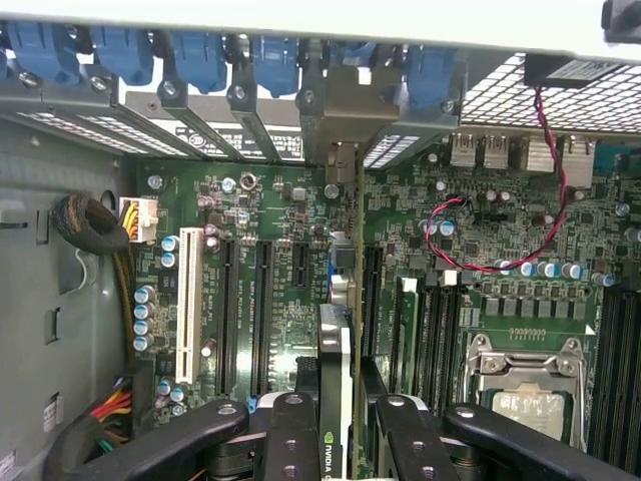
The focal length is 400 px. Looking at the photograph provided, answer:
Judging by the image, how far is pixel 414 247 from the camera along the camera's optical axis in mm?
227

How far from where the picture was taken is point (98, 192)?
198mm

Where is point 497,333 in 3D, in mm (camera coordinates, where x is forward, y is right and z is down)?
(231, 105, 52)

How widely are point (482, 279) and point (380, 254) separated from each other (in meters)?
0.062

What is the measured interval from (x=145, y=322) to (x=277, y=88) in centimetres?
16.7

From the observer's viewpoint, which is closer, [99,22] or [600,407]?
[99,22]

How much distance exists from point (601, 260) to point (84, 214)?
274 millimetres

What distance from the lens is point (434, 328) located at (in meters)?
0.229

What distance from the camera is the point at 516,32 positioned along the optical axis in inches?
2.94

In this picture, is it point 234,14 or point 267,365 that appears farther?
point 267,365

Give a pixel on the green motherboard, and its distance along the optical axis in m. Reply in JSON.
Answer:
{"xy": [299, 200], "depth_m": 0.226}

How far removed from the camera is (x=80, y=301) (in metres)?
0.188

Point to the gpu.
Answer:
[335, 351]

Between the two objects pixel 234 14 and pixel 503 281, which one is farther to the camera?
pixel 503 281

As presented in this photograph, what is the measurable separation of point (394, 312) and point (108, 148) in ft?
0.571

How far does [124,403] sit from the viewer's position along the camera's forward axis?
0.203 metres

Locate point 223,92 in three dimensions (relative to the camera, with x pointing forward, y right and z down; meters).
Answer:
(0.114, -0.028, -0.044)

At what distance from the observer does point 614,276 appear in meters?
0.230

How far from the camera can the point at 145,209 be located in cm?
20.8
